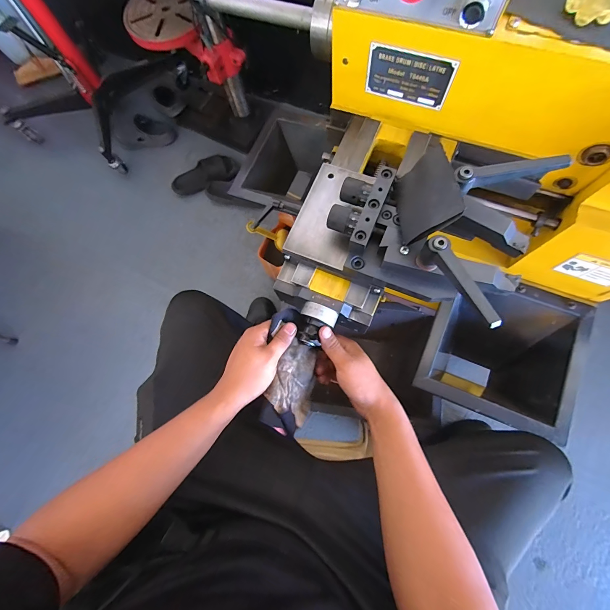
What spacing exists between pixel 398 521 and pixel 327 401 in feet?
1.787

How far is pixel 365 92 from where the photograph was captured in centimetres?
47.1

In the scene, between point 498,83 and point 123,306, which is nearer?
point 498,83

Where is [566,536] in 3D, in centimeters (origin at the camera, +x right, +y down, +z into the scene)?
(72.5, 64.2, 83.2)

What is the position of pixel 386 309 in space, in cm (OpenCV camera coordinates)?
(25.0, 1.5, 92.0)

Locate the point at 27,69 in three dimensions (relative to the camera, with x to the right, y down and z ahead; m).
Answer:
(-1.235, -1.050, 1.337)

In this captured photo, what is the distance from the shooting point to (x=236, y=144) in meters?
1.299

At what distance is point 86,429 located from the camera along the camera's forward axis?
115.5cm

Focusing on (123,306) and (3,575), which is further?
(123,306)

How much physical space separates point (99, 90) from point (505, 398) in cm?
176.7

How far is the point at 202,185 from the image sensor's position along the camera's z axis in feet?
3.885

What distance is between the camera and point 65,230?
1195 mm

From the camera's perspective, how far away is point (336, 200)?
0.424 meters

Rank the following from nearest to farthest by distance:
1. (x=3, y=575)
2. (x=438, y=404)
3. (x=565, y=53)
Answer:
(x=3, y=575), (x=565, y=53), (x=438, y=404)

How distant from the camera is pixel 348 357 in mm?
403

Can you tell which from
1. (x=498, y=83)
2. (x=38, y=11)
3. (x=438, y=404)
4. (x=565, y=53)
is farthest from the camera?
(x=38, y=11)

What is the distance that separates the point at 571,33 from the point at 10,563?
0.755 meters

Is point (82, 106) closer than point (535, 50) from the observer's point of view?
No

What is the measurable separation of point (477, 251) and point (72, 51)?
158.3 cm

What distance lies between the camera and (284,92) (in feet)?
4.238

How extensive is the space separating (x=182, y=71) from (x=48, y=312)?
44.78 inches

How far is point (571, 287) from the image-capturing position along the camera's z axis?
619 mm

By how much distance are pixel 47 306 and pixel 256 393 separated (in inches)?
49.62
